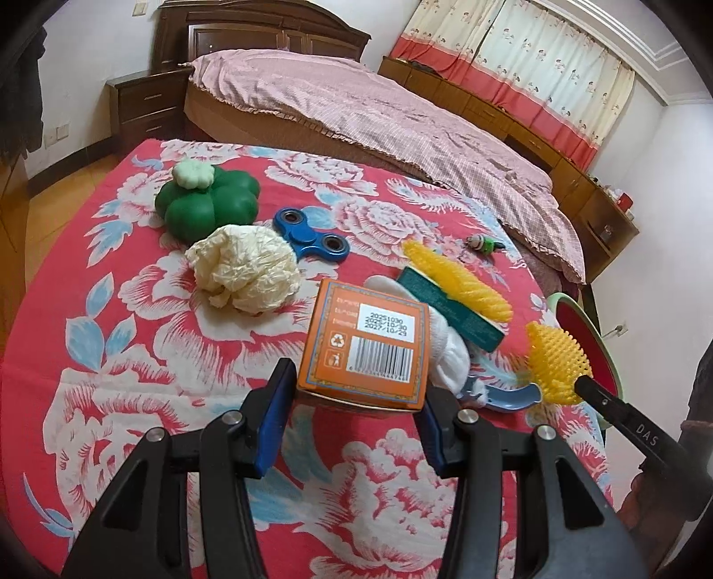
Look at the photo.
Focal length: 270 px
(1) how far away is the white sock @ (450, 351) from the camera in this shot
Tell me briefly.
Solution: Around 155 millimeters.
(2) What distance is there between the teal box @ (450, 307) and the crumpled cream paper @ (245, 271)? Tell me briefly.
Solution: Close to 132 millimeters.
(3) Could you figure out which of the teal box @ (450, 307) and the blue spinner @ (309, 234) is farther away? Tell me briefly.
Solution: That's the blue spinner.
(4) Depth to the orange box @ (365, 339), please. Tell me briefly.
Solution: 92 millimeters.
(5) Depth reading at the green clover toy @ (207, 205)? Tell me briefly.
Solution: 178 millimeters.
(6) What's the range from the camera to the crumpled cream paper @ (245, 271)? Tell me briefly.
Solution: I'd estimate 146 millimeters.
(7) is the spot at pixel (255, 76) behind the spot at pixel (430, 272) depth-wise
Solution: yes
